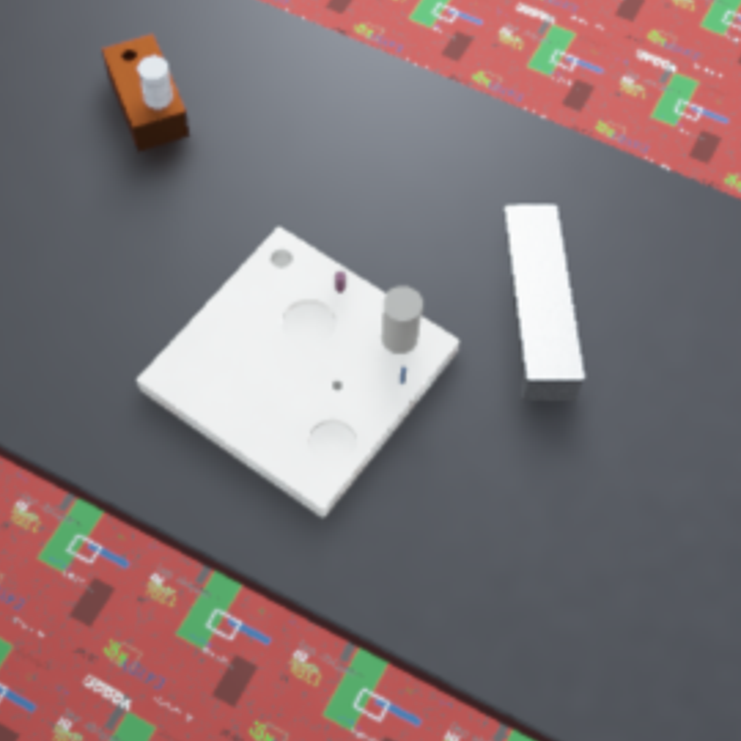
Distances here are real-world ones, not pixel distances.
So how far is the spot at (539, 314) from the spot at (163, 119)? Around 0.367 m
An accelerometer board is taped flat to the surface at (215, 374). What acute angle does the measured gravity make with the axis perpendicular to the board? Around 0 degrees
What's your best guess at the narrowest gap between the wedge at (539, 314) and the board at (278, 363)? Around 0.049 m
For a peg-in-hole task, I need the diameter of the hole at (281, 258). Around 0.020 m
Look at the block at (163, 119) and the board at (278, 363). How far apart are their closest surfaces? Around 0.136 m
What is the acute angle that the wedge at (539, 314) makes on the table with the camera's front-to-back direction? Around 4 degrees
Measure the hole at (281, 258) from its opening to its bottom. Around 0.013 m
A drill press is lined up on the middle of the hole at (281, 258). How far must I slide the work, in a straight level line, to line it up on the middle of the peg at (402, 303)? Around 0.123 m
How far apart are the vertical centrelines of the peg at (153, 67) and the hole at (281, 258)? Around 0.191 m
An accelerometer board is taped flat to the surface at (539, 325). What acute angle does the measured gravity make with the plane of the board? Around 79 degrees
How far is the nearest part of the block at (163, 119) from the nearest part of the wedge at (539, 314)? Around 0.287 m
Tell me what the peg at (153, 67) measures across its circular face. Around 0.024 m
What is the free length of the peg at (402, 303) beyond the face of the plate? Around 0.053 m
